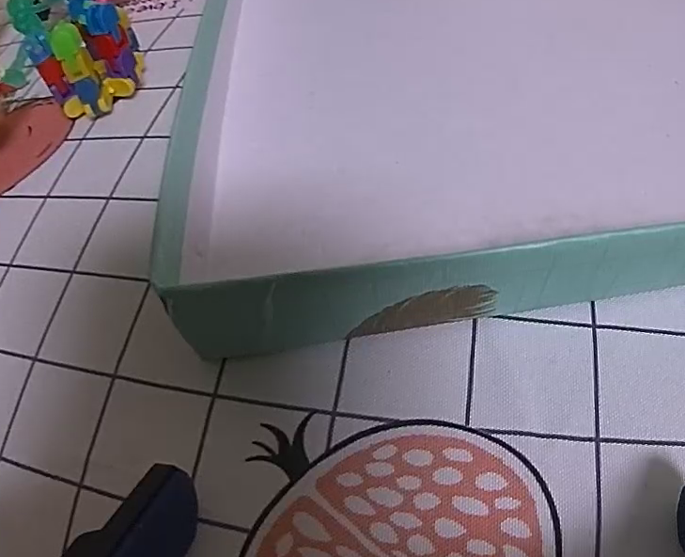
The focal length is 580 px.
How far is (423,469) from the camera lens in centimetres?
11.4

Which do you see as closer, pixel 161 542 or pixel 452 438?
pixel 161 542

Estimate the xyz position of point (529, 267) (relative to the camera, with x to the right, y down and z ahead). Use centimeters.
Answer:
(3.9, -0.2, 11.8)

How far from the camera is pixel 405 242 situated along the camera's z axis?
0.485ft

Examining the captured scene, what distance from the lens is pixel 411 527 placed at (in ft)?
0.352

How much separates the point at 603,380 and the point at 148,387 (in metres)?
0.108

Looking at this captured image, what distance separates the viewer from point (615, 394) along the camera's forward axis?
117 millimetres

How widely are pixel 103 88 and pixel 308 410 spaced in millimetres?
149

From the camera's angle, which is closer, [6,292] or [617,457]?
[617,457]

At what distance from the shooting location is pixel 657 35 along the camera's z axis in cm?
19.9

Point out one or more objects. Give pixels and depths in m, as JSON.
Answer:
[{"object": "tablecloth", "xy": [609, 395], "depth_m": 0.117}]

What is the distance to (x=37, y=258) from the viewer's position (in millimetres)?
167

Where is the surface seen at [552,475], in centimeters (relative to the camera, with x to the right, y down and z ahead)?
(4.3, 4.1, 10.9)

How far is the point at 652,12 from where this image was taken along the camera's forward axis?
210mm

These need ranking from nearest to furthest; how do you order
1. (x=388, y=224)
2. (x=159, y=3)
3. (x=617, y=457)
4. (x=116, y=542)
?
(x=116, y=542) < (x=617, y=457) < (x=388, y=224) < (x=159, y=3)

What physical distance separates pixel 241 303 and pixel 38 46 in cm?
14.1

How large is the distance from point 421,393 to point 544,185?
0.072 m

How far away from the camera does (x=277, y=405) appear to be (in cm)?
12.8
